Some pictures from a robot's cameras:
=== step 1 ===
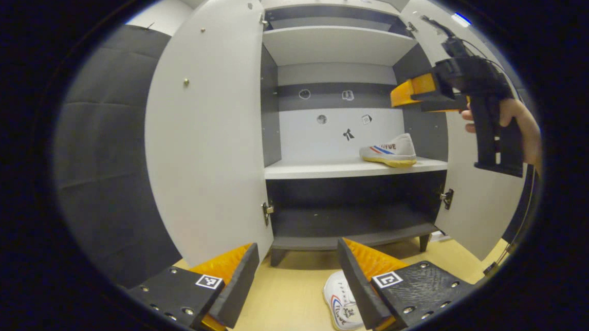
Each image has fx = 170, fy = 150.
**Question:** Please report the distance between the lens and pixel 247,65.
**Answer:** roughly 9.8 inches

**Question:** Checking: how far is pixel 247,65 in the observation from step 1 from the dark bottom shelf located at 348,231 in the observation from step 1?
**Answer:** roughly 19.4 inches

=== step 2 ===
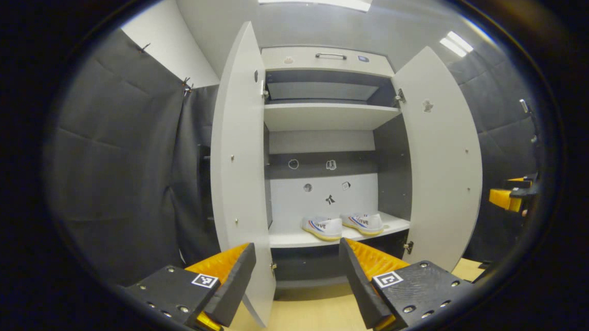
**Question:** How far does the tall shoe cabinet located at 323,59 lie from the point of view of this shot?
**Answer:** roughly 19.1 inches

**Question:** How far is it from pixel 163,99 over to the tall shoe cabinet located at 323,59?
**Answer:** roughly 42.6 inches

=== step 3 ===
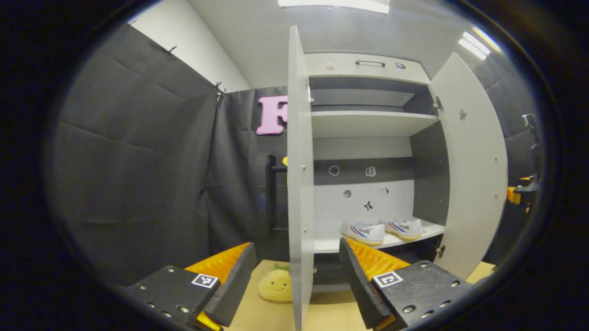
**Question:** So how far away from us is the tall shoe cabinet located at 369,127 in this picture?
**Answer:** roughly 23.3 inches

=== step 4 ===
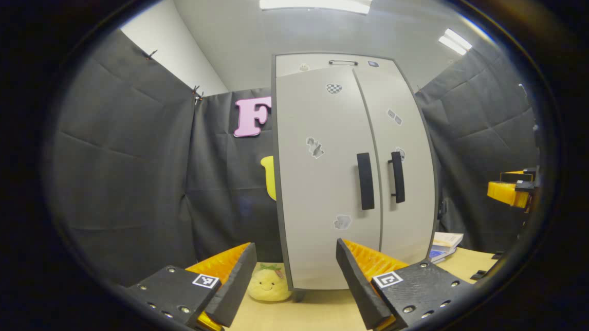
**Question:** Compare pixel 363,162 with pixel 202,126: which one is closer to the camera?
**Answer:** pixel 363,162

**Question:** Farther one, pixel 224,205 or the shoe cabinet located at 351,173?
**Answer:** pixel 224,205

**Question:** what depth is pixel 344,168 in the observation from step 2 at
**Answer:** roughly 29.1 inches

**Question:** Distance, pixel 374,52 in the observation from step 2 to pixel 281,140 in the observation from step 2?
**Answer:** roughly 25.1 inches

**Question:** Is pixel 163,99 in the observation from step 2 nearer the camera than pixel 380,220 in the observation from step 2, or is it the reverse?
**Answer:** pixel 380,220 in the observation from step 2

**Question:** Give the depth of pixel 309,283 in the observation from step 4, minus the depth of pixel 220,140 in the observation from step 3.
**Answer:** -28.3 inches

